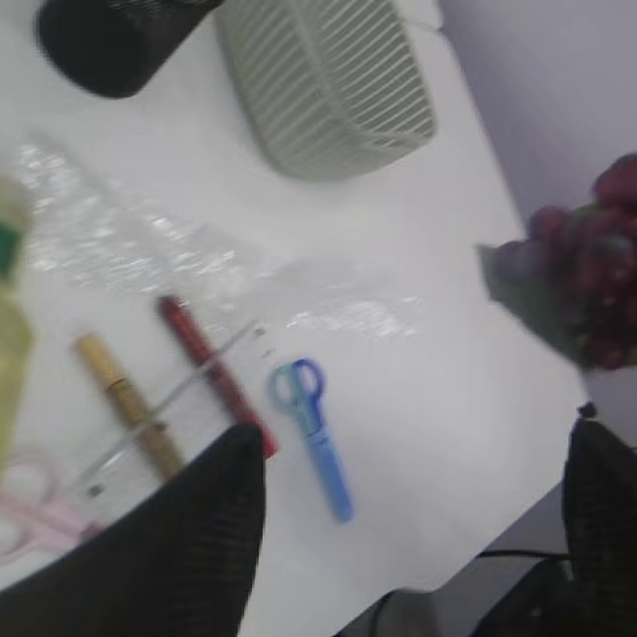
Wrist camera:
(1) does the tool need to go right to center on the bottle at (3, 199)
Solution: nope
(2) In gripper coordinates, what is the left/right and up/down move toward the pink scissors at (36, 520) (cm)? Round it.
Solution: left: 18 centimetres / down: 14 centimetres
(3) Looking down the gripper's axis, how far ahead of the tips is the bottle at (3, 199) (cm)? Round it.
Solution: 22 centimetres
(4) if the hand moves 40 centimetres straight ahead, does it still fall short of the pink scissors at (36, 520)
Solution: nope
